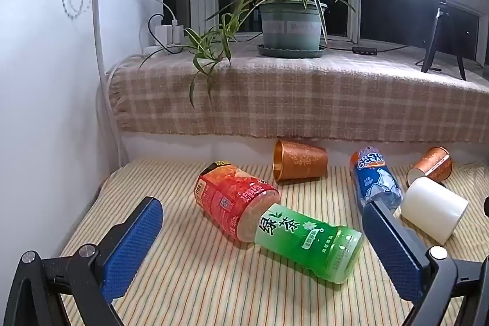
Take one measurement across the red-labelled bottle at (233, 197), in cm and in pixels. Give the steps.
True size ≈ 7.7 cm
Opposite edges: (216, 225), (248, 174)
Apparent size = √((248 − 216)² + (225 − 174)²) = 60 px
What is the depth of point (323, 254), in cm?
21.6
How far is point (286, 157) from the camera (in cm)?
38.0
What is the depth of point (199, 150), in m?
0.464
